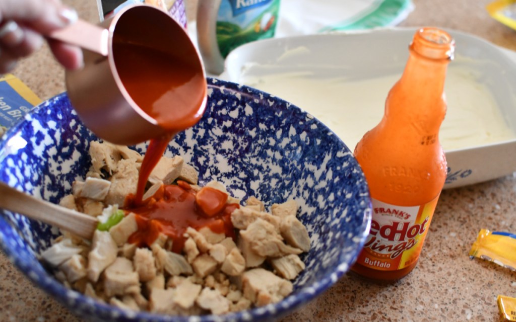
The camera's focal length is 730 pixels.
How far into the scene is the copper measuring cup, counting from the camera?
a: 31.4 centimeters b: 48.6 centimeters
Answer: b
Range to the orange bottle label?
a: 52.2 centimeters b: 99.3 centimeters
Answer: a
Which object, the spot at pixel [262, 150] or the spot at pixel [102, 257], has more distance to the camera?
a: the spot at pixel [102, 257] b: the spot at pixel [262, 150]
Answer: b
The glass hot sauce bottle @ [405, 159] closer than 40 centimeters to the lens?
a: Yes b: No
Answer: b
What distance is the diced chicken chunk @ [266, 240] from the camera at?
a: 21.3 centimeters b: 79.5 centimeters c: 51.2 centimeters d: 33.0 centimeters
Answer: c
